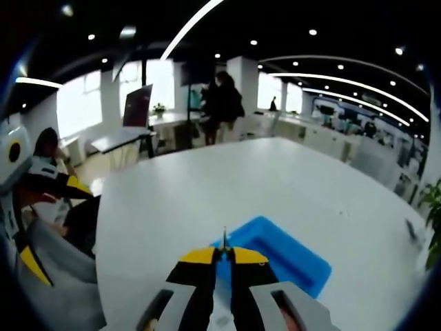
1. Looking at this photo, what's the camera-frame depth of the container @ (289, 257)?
20.9cm
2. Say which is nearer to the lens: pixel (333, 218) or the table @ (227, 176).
pixel (333, 218)
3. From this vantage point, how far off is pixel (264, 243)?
25.1cm
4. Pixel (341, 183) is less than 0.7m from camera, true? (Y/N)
Y
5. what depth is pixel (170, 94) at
348.7cm
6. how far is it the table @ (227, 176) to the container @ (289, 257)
34.0cm
